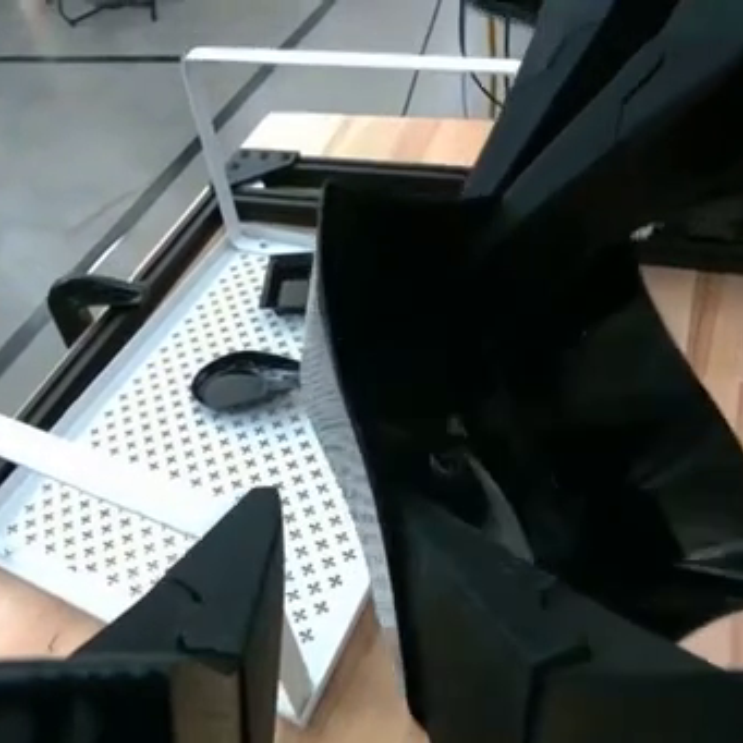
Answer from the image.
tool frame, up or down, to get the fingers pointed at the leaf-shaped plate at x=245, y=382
Move the gripper down.
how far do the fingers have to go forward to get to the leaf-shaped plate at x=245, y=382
0.331 m along the approach axis.
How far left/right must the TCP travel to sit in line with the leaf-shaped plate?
0.033 m to the left, more or less.
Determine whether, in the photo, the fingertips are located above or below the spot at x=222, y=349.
The fingertips appear below the spot at x=222, y=349 in the photo.
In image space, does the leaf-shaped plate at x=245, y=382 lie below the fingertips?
No.
